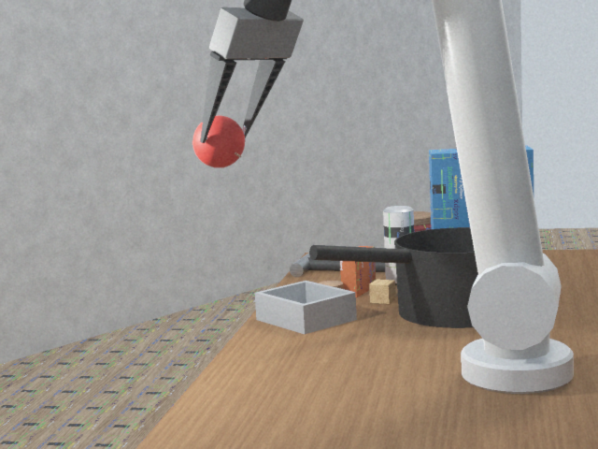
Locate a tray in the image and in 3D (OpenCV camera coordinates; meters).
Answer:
(306, 313), at (0.012, 0.134, 1.567)

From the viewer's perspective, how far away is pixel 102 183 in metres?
4.394

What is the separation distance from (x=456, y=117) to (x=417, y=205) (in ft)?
15.629

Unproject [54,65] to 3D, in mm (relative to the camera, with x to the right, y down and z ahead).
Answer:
(-976, -633, 4176)

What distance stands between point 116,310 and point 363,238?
166.6 cm

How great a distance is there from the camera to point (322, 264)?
1964mm

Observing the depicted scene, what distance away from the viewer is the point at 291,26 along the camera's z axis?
1.334 meters

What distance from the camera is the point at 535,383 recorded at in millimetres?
1263

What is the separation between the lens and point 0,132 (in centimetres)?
402.6

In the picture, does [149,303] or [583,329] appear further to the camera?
[149,303]

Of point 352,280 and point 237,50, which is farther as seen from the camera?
point 352,280

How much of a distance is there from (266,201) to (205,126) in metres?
3.776

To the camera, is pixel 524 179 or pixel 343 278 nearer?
pixel 524 179

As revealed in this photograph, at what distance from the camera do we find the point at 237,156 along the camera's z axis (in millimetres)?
1381

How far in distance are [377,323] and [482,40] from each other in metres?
0.536

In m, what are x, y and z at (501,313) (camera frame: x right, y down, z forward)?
(0.245, 0.108, 1.265)

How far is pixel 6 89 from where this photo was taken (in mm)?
4028

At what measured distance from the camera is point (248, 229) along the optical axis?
5038 mm
